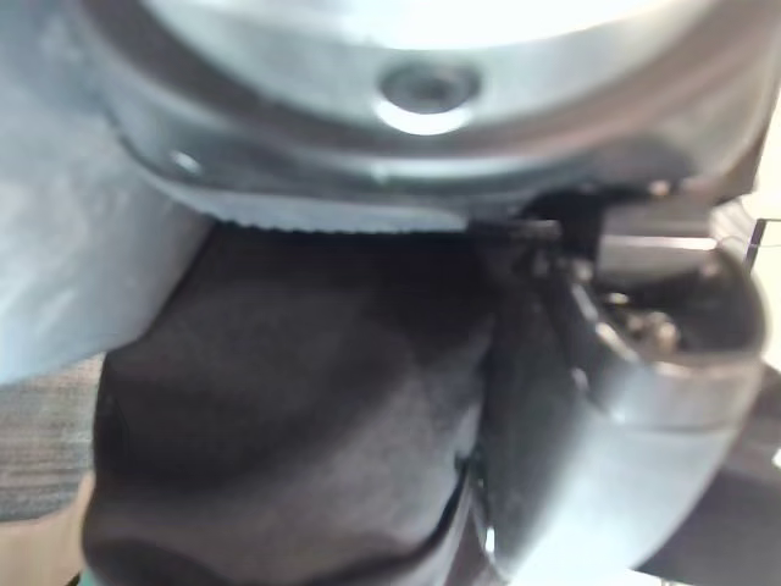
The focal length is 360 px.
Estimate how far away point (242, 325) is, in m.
0.088
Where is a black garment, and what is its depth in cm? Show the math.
Location: (286, 322)
Endpoints: (98, 405), (480, 405)
Span in the image = 480 − 98 = 382 px
True span ≈ 9.4 cm
Depth = focal length × true span ÷ span in the image = 360 × 9.4 ÷ 382 = 8.9 cm
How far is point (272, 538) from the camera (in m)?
0.083
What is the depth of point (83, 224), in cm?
7.5
